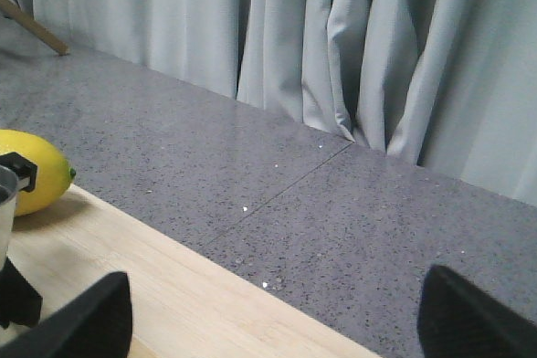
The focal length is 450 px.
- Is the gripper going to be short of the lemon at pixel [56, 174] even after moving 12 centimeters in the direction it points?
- Yes.
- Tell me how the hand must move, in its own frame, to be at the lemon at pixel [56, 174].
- Left by 16.1 centimeters / down by 4.1 centimeters / forward by 21.0 centimeters.
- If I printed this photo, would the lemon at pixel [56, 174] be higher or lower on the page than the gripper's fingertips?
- Higher.
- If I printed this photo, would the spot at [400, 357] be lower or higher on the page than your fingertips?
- Lower.
